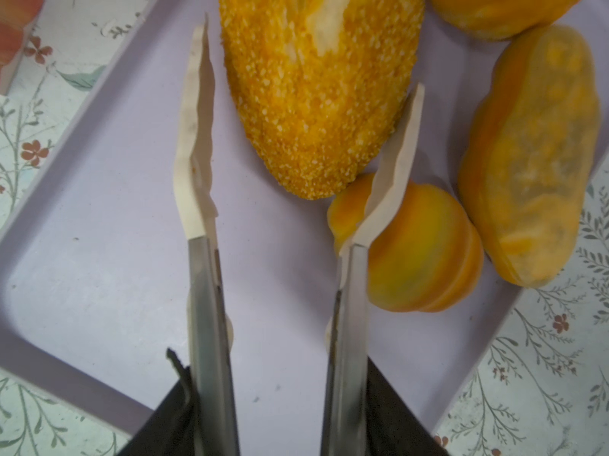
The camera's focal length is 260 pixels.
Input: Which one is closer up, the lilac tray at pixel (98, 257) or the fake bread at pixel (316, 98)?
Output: The fake bread sits closer.
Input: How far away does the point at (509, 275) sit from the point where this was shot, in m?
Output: Around 0.168 m.
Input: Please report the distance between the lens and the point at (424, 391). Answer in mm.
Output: Close to 187 mm.
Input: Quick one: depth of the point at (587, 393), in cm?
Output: Estimated at 22.3 cm.
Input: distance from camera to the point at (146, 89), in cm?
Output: Depth: 13.0 cm.
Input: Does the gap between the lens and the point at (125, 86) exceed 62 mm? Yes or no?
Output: Yes
